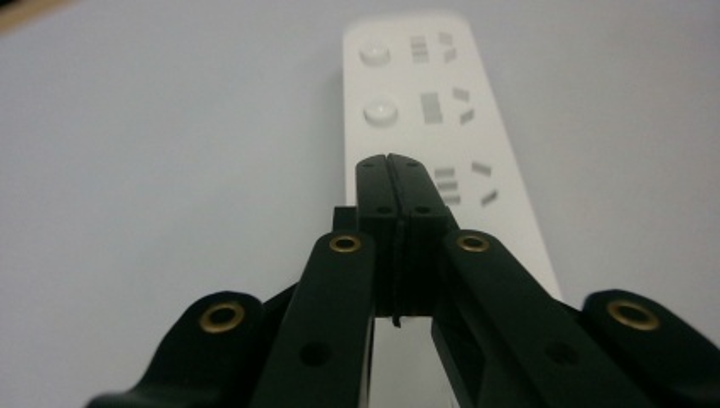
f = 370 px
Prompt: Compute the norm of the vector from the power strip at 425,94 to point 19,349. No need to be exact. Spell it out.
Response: Twenty-one centimetres.

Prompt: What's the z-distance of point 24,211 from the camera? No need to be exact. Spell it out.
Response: Twenty centimetres.

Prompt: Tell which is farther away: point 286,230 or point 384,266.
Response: Point 286,230.

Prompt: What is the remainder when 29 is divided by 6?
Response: The remainder is 5.

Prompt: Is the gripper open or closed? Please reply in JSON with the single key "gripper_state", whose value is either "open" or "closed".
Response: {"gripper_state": "closed"}

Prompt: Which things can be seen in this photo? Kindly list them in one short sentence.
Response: A black robotic gripper and a white power strip with sockets and round buttons are in view.

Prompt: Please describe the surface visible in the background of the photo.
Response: The surface is plain, smooth and pale grey or white.

